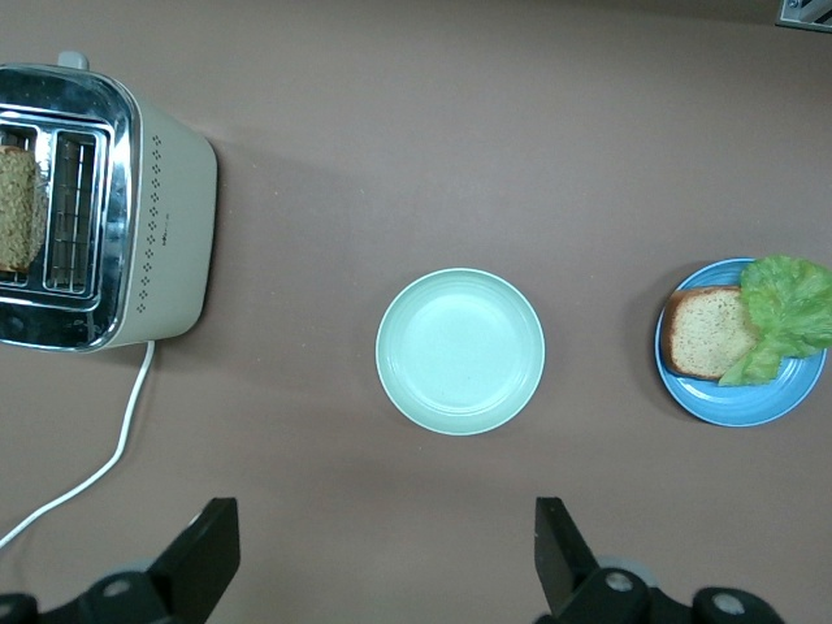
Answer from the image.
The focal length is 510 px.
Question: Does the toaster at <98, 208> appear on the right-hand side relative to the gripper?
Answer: No

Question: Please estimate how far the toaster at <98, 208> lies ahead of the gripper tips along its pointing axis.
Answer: 28.7 cm ahead.

